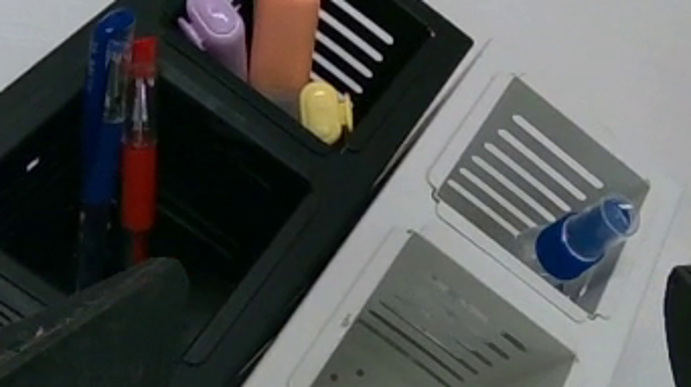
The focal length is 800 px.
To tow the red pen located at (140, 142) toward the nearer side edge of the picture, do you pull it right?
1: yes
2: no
2
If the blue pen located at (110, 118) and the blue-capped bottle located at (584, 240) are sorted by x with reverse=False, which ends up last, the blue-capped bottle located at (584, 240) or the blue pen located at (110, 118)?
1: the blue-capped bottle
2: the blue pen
1
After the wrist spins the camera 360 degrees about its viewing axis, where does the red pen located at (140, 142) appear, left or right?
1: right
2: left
2
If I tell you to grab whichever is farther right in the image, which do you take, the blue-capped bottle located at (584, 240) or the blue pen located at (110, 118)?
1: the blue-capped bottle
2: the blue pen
1
